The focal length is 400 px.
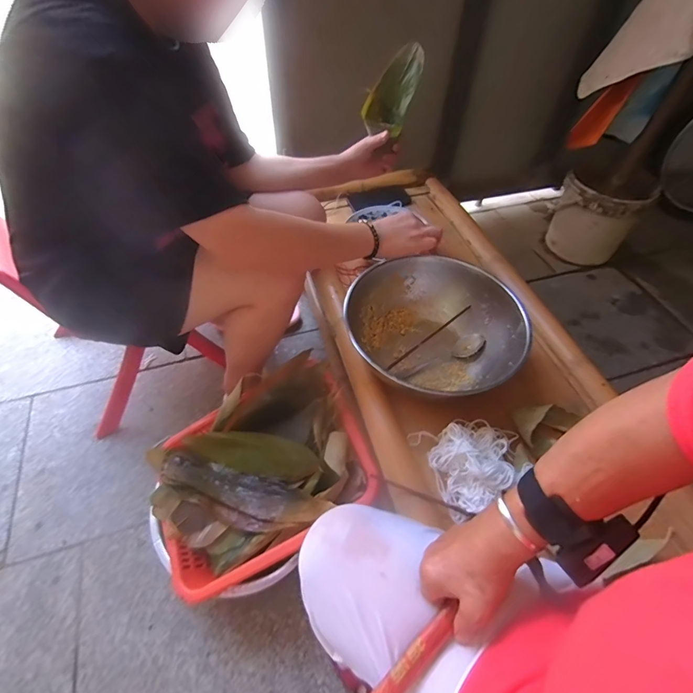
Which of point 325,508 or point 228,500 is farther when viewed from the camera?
point 228,500

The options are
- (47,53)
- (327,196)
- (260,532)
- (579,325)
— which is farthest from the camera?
(579,325)

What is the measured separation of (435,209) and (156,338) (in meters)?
0.758

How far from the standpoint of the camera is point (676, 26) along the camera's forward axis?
0.850 meters

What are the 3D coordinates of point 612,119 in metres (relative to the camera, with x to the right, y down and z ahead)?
(0.735, -0.628, 1.116)

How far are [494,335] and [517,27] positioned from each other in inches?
43.25

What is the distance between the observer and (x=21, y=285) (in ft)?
2.334

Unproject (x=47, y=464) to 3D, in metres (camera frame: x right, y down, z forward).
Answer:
(-0.687, 0.271, 0.927)

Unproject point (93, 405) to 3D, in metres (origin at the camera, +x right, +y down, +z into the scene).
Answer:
(-0.648, 0.151, 1.030)

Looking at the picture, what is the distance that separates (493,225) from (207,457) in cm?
129.5

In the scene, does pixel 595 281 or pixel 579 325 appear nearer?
pixel 579 325

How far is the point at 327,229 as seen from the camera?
0.612m

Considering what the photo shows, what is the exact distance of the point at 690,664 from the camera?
0.186 meters

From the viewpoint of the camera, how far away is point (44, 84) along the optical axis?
19.59 inches

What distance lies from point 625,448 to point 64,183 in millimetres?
749

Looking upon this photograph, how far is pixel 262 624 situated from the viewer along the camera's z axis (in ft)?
2.463

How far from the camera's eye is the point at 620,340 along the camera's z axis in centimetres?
121.2

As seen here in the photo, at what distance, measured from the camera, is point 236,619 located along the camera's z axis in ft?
2.459

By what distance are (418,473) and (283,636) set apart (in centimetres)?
43.2

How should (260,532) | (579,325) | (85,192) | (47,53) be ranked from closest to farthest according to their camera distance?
(47,53), (85,192), (260,532), (579,325)

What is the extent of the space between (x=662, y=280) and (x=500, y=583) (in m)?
1.479

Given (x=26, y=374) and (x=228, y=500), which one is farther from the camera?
(x=26, y=374)

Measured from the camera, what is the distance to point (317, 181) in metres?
0.847
